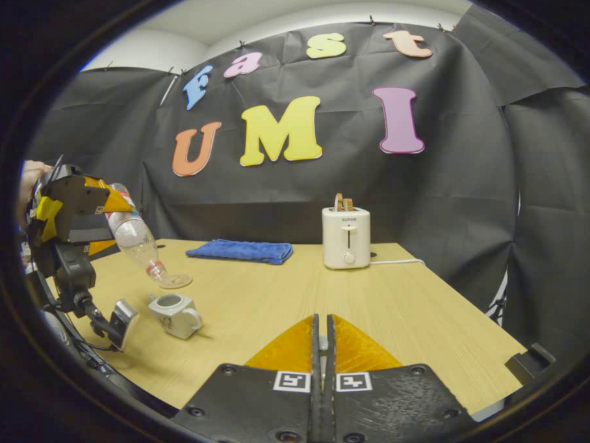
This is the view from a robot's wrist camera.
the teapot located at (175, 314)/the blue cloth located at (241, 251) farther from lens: the blue cloth
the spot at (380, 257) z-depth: 0.555 m
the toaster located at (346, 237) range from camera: 0.483 m
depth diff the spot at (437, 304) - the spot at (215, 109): -0.579 m
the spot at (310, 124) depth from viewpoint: 0.683 m
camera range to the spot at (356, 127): 0.616 m
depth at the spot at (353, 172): 0.649 m
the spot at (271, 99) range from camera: 0.730 m
